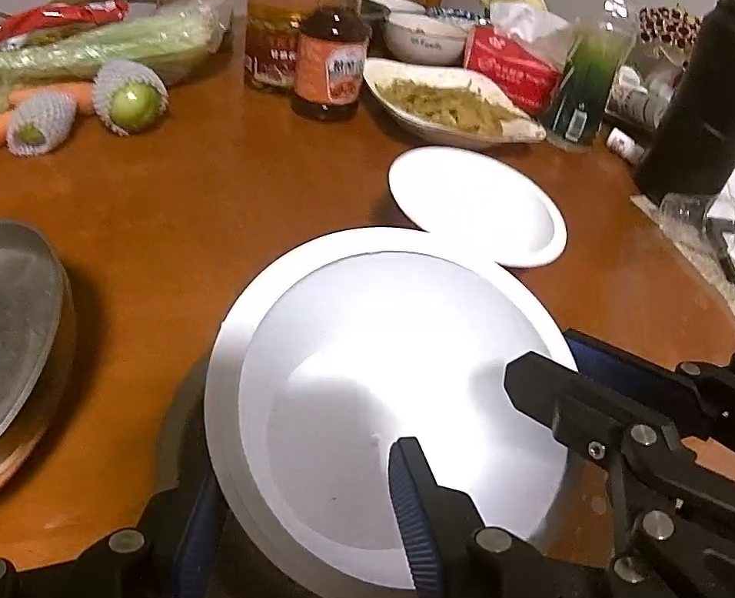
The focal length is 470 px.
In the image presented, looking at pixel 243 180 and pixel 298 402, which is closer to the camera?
pixel 298 402

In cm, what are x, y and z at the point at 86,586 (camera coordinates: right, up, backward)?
(-4.4, -4.6, -5.5)

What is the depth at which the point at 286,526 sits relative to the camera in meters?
0.096

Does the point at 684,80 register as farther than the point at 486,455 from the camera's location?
Yes

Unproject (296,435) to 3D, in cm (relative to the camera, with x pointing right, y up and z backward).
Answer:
(-2.1, -4.1, -13.6)

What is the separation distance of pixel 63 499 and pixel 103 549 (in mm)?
128

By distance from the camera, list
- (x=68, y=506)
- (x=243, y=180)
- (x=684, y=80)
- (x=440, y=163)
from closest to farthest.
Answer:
(x=68, y=506) < (x=440, y=163) < (x=243, y=180) < (x=684, y=80)

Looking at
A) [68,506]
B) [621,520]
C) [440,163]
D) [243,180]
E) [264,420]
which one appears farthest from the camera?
[243,180]

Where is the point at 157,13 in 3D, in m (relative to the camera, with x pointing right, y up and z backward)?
(-0.198, 0.290, -0.373)

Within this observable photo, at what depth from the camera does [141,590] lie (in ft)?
0.202

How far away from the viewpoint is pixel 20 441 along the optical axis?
134 mm

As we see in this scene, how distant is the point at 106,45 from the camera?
33.4cm

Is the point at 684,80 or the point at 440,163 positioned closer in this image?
the point at 440,163

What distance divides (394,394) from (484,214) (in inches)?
6.99

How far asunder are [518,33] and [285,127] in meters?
0.324

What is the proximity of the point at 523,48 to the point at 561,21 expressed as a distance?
0.061 metres

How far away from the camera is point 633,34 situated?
369 mm

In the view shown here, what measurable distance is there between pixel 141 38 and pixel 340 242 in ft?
1.204

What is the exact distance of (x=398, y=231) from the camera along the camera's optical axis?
0.143 metres

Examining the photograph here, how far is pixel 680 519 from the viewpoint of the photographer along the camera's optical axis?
7.0 cm

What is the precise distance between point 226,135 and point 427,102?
0.643ft

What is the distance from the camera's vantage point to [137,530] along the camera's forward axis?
73 millimetres

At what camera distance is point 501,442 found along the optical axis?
146mm
